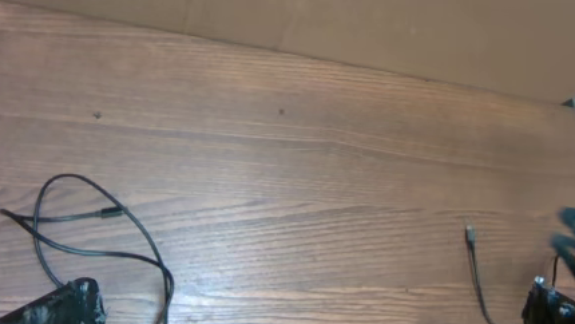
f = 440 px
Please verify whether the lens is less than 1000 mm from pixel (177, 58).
yes
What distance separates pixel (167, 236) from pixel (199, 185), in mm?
About 78 mm, straight-line.
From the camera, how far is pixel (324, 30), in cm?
It's 67.7 cm away.
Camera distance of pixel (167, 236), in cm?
It's 55.5 cm away.
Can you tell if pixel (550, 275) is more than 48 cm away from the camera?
yes
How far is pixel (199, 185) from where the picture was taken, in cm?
That's 59.2 cm.
